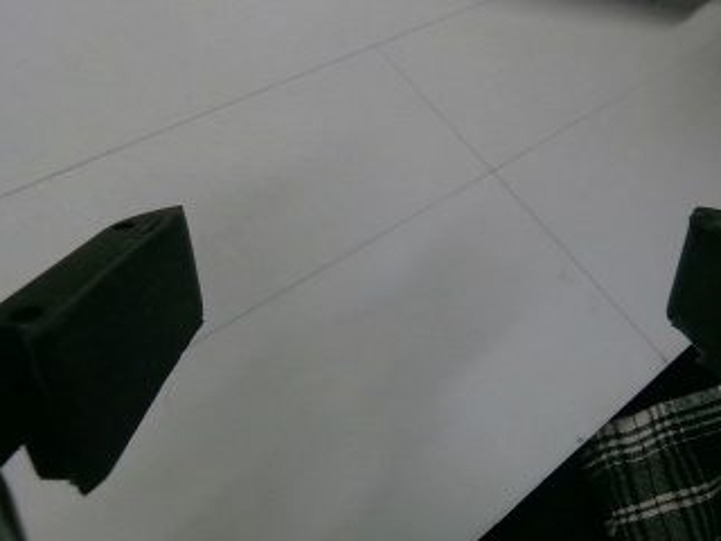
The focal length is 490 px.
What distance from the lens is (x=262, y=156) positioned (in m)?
0.215

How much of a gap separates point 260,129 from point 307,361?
0.108m

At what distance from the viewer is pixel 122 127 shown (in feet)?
0.717

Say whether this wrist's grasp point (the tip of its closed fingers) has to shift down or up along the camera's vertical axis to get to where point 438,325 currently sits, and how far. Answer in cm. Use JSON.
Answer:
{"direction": "down", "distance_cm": 2.5}

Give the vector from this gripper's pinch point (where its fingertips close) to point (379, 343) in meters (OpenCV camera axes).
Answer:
(-0.007, 0.031, 0.073)

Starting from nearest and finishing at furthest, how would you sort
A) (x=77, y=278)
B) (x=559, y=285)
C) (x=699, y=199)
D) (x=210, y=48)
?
(x=77, y=278)
(x=559, y=285)
(x=699, y=199)
(x=210, y=48)

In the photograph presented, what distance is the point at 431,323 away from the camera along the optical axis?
0.184 metres

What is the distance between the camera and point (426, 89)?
0.238 meters

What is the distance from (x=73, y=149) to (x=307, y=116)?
0.320 feet

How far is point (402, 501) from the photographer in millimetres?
157

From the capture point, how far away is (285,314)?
0.602ft

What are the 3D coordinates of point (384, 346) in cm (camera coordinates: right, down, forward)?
(0.9, 2.8, 17.9)

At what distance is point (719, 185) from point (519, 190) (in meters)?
0.102

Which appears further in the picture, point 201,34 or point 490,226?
point 201,34

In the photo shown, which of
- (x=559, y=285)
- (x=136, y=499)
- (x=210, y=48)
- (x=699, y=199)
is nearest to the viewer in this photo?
(x=136, y=499)

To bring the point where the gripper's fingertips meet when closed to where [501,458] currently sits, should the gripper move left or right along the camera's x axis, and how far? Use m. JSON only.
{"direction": "right", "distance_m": 0.034}

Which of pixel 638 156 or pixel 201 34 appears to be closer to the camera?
pixel 638 156

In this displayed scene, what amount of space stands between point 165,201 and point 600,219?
0.184m

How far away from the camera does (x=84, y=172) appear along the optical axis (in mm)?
207

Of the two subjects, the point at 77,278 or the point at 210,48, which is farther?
the point at 210,48

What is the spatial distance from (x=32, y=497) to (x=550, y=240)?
20.2 cm

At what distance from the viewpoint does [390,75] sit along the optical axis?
0.789 ft

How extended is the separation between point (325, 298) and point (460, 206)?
0.233ft

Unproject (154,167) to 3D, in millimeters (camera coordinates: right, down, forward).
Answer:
(-85, -42, 210)

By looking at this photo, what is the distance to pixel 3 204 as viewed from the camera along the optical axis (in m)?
0.199

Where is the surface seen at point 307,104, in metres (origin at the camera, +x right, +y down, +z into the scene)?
(-0.024, -0.077, 0.229)

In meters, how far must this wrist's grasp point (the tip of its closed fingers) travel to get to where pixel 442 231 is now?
0.098
